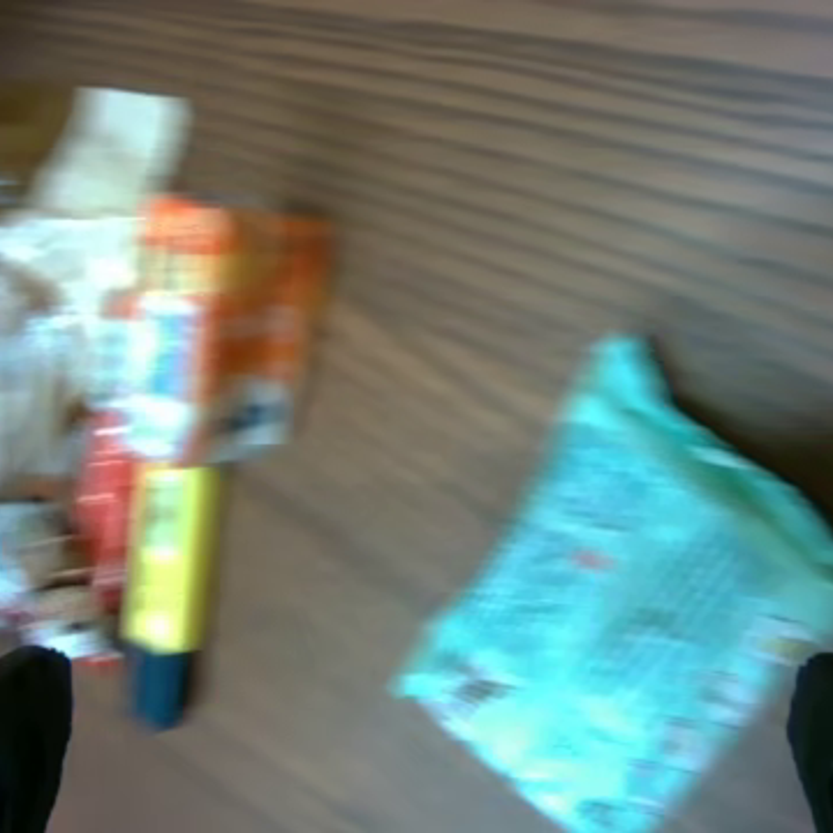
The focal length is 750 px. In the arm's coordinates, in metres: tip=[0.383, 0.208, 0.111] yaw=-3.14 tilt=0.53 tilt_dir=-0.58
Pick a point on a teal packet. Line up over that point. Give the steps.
Teal packet: at (669, 579)
Spot straight below the gripper: (610, 512)
Error right in the picture ~ 0.015 m
Error up in the picture ~ -0.014 m
Picture right, in the arm's axes = (cos(yaw), sin(yaw)) = (cos(-3.14), sin(-3.14)) = (-1.000, -0.002)
Picture up, in the arm's axes = (-sin(yaw), cos(yaw)) = (0.002, -1.000)
Move = error right * picture right + error up * picture up = 0.015 * (-1.000, -0.002) + (-0.014) * (0.002, -1.000) = (-0.015, 0.014) m
Goal = tip + move = (0.383, 0.208) + (-0.015, 0.014) = (0.368, 0.222) m
Distance to move = sqrt((-0.015)**2 + 0.014**2) = 0.021 m
Lined up to begin with (within 0.02 m)? 0.021 >= 0.02, so no
